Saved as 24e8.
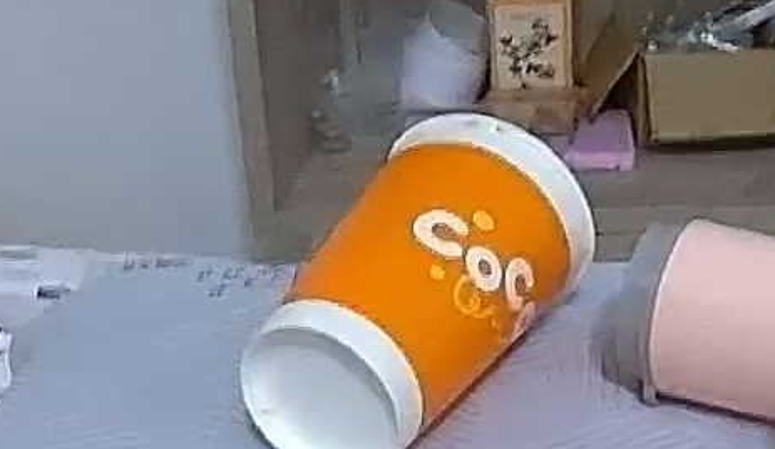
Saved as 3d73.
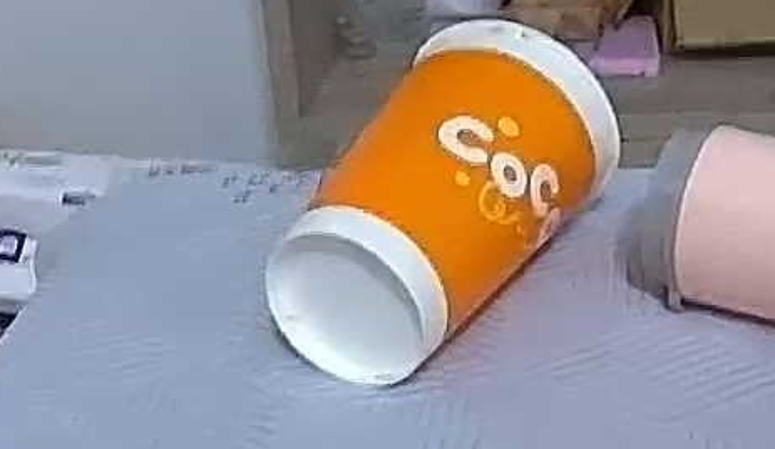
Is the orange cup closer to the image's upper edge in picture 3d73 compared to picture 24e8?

yes

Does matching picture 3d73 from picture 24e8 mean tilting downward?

yes

